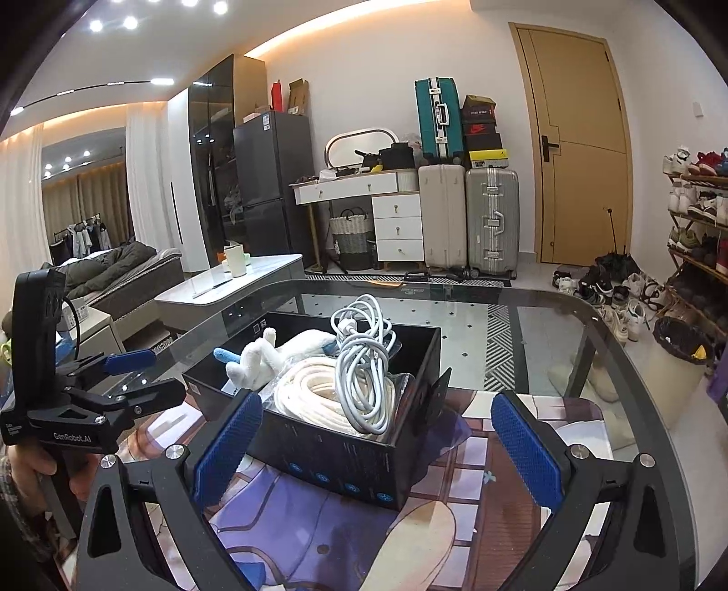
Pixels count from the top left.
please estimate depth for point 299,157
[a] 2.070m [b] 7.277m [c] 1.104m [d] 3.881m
a

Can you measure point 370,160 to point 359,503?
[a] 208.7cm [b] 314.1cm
a

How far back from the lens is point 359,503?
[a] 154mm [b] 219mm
a

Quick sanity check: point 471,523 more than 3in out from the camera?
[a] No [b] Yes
b

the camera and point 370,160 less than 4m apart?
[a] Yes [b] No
a

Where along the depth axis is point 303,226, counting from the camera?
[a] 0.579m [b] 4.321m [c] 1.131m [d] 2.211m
d

